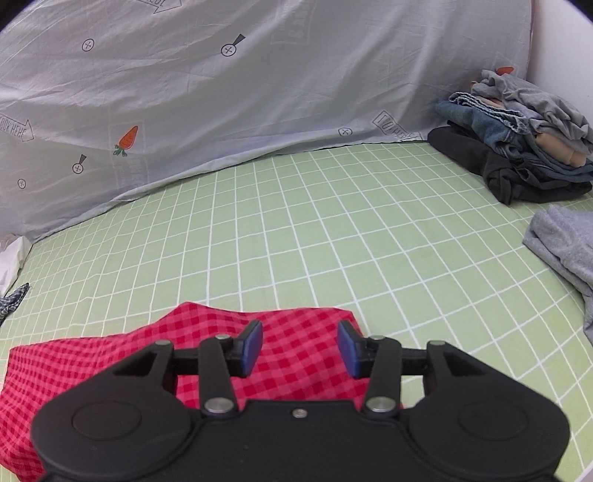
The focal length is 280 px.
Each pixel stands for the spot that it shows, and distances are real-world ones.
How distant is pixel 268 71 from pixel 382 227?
36.7 centimetres

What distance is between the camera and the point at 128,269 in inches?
13.55

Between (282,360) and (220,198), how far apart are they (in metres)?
0.318

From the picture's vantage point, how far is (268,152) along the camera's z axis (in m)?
0.533

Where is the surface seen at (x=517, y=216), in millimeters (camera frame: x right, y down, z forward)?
(326, -62, 325)

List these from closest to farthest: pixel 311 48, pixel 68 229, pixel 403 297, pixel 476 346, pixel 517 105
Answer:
pixel 476 346
pixel 403 297
pixel 517 105
pixel 311 48
pixel 68 229

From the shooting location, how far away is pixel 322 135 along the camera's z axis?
52.3 cm

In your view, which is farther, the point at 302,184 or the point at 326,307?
the point at 302,184

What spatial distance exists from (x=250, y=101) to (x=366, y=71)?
0.237 meters

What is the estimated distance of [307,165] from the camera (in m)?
0.491

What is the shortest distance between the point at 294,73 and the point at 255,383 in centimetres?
51.7

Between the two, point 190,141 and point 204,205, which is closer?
point 204,205

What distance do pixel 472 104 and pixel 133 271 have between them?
24.26 inches

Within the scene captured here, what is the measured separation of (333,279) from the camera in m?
0.291

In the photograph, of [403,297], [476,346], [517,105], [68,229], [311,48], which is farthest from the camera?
[68,229]

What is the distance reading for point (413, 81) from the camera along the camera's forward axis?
44.3 centimetres

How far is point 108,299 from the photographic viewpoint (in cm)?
30.6

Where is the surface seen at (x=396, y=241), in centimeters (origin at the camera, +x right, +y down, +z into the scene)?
(11.2, -1.8, 32.0)

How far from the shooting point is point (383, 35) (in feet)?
1.260

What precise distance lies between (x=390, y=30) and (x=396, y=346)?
22.15 inches

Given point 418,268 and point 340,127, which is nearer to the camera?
point 418,268

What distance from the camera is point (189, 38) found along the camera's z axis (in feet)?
1.136

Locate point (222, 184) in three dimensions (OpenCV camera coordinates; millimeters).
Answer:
(-148, -134, 479)
